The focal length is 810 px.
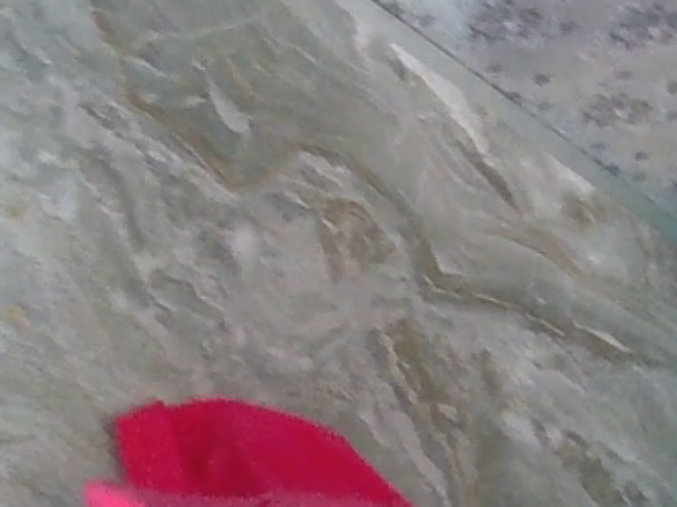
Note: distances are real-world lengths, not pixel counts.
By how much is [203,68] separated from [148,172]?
67 millimetres

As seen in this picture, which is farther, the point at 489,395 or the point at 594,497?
the point at 594,497

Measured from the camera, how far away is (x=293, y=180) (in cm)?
43.3

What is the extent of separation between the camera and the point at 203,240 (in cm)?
39.3

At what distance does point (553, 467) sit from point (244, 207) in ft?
0.865

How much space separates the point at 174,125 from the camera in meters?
0.396

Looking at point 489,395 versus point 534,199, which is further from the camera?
point 534,199

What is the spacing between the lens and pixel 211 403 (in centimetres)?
37.6

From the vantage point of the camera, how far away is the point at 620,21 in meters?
0.488

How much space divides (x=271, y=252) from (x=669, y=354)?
1.169 feet

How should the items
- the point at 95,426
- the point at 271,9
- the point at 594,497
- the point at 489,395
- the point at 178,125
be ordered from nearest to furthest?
the point at 95,426
the point at 178,125
the point at 271,9
the point at 489,395
the point at 594,497

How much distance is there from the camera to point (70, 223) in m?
0.355

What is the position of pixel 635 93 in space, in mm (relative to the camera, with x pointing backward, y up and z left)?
(-545, 108, -200)

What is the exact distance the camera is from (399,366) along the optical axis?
17.71 inches

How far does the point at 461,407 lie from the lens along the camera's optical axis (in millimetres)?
471

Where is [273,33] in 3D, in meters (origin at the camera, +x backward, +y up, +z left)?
(-0.444, 0.120, 0.036)

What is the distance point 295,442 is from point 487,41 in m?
0.296

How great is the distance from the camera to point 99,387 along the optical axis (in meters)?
0.348

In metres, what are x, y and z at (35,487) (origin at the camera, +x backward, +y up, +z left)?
(-0.324, -0.096, 0.124)

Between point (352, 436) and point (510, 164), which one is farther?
point (510, 164)

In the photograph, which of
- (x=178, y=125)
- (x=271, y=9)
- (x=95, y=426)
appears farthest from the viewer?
(x=271, y=9)

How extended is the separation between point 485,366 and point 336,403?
0.381 ft

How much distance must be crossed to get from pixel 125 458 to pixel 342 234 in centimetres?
17.0
